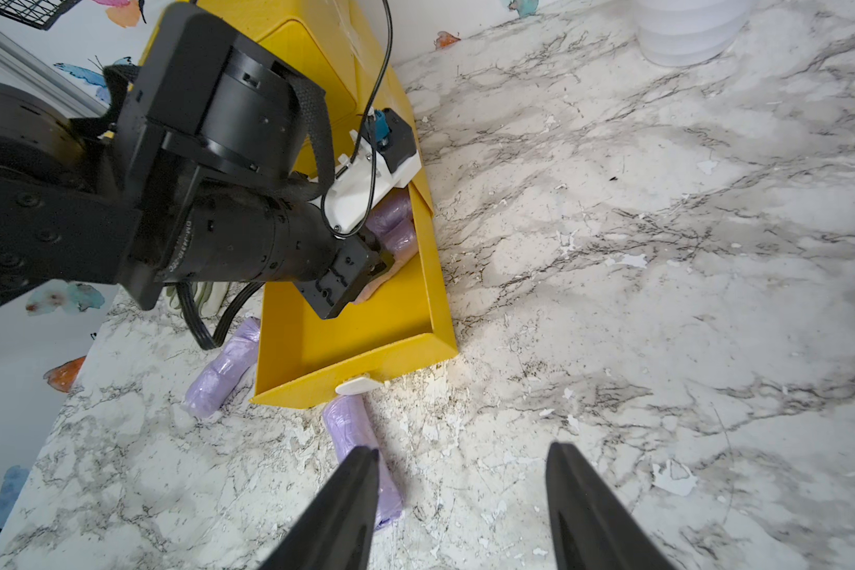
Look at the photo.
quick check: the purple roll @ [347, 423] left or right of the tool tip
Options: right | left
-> left
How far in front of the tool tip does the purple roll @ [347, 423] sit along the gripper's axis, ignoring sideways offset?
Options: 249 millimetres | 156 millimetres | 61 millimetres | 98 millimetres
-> 156 millimetres
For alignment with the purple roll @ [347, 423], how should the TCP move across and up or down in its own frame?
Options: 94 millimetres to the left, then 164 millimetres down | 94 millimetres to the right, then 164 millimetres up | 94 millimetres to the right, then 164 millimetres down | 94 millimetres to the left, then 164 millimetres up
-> 94 millimetres to the left, then 164 millimetres down
